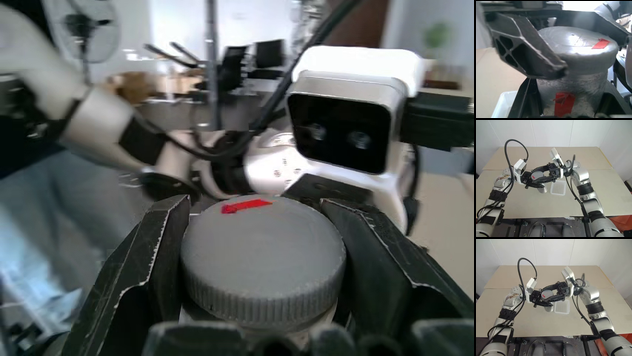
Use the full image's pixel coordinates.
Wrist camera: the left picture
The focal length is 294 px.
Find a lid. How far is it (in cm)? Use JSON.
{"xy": [263, 256], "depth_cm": 7.7}
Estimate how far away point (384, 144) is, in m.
0.10
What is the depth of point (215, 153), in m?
0.26
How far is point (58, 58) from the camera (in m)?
0.23
